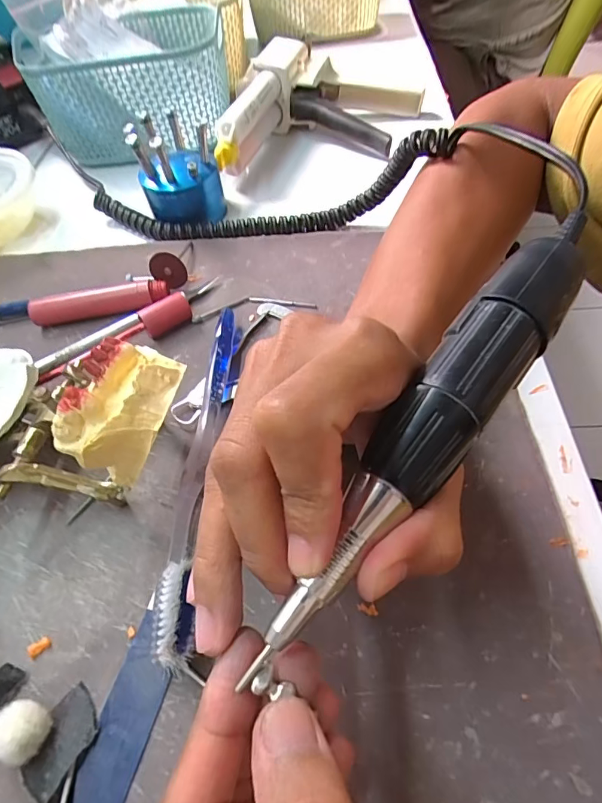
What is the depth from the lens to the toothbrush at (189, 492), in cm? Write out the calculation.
Edges: (223, 311), (169, 671)
Actual span across the view ≈ 17.8 cm
Apparent span = sqrt((223 - 169)^2 + (671 - 311)^2) = 364 px
Focal length ≈ 460 px
Depth = focal length * actual span / apparent span = 460 * 17.8 / 364 = 22.5 cm
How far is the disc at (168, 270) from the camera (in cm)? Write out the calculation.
Edges: (149, 270), (187, 270)
Actual span across the view ≈ 2.5 cm
Apparent span = 187 - 149 = 38 px
Depth = focal length * actual span / apparent span = 460 * 2.5 / 38 = 30.3 cm
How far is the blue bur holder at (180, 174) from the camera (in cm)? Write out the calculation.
Edges: (170, 110), (200, 223)
Actual span across the view ≈ 8.6 cm
Apparent span = sqrt((200 - 170)^2 + (223 - 110)^2) = 117 px
Depth = focal length * actual span / apparent span = 460 * 8.6 / 117 = 33.8 cm
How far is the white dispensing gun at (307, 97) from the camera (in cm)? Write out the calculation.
Edges: (220, 117), (419, 115)
Actual span across the view ≈ 17.5 cm
Apparent span = sqrt((419 - 220)^2 + (117 - 115)^2) = 199 px
Depth = focal length * actual span / apparent span = 460 * 17.5 / 199 = 40.5 cm
